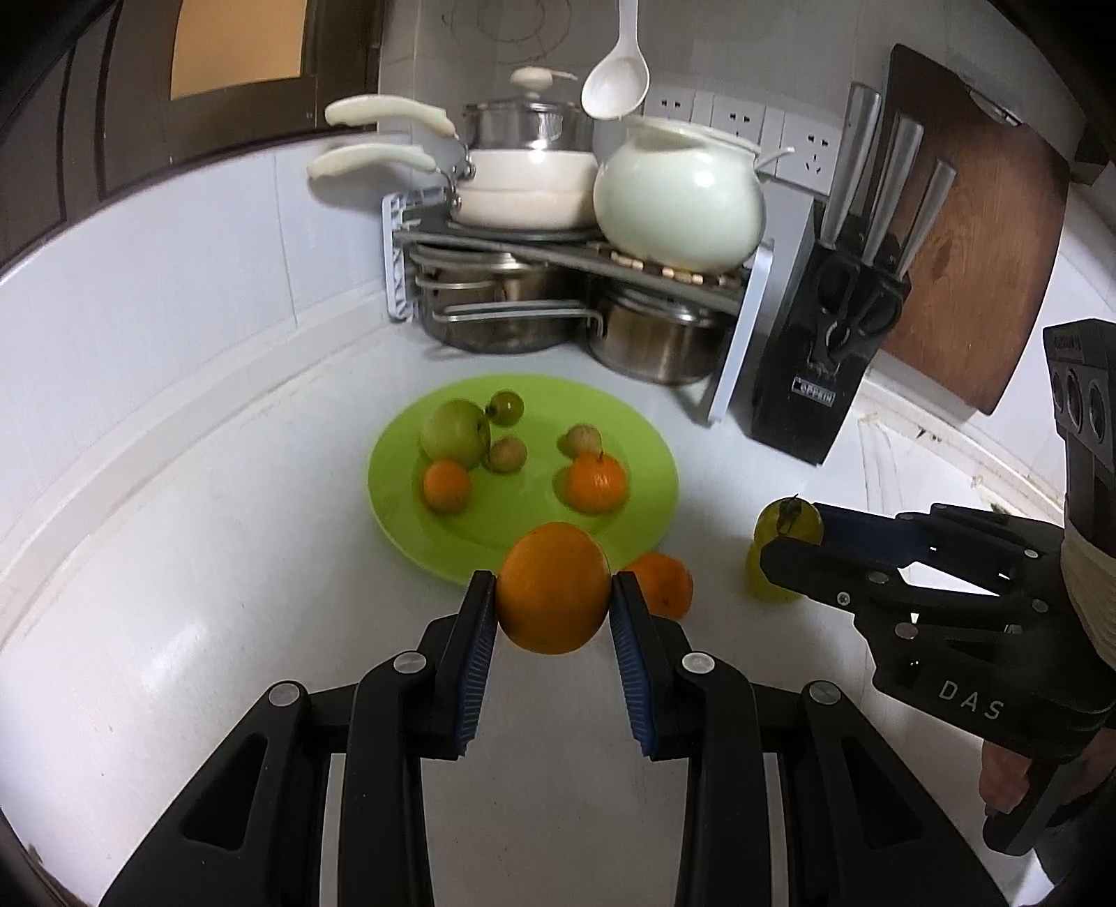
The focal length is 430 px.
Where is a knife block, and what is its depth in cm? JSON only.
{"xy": [800, 398], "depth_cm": 33.6}
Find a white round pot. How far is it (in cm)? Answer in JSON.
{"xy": [680, 197], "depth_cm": 26.8}
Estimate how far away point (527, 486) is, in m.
0.305
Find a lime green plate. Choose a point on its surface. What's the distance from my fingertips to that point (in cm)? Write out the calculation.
Where the fingertips would meet: pixel (552, 585), depth ≈ 13.1 cm
Lime green plate: pixel (509, 505), depth ≈ 29.1 cm
Forward = object depth - fingertip depth = 29.1 - 13.1 = 16.0 cm
Right of the fingertips ≈ -3.0 cm
Down from the fingertips ≈ -1.3 cm
Total distance = √(forward² + right² + down²) = √(16.0² + (-3.0)² + (-1.3)²) = 16.3 cm
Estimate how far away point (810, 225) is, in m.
0.271
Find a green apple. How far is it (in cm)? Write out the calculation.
Location: (455, 432)
Opposite edges: (423, 423), (489, 440)
Span in pixels = √((489 - 423)² + (440 - 423)²) = 68 px
True span ≈ 4.8 cm
Depth = focal length · true span / span in pixels = 430 · 4.8 / 68 = 30.4 cm
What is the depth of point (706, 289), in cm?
31.3
